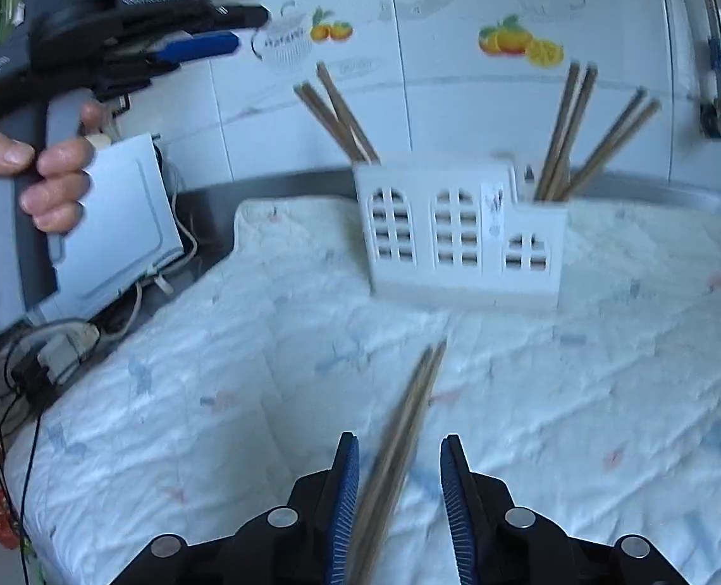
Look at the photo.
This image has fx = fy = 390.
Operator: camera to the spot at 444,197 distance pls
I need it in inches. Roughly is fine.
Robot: About 13 inches
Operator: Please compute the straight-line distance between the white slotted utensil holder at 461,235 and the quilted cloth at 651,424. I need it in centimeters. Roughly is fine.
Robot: About 22 centimeters
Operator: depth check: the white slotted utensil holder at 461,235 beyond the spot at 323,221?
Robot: Nope
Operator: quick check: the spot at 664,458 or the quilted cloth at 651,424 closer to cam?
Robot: The spot at 664,458
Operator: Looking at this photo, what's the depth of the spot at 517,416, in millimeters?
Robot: About 235 millimeters
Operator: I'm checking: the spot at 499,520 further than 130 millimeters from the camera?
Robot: Nope
